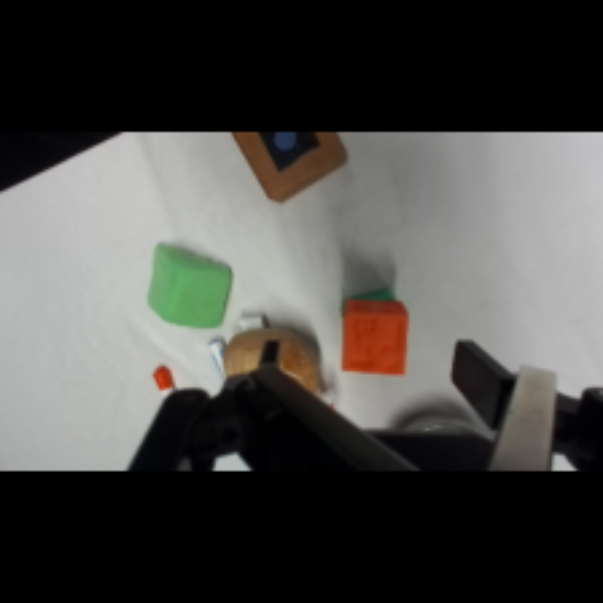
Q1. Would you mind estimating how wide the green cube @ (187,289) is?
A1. 8.9 cm

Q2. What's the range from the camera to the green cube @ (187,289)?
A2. 36.0 cm

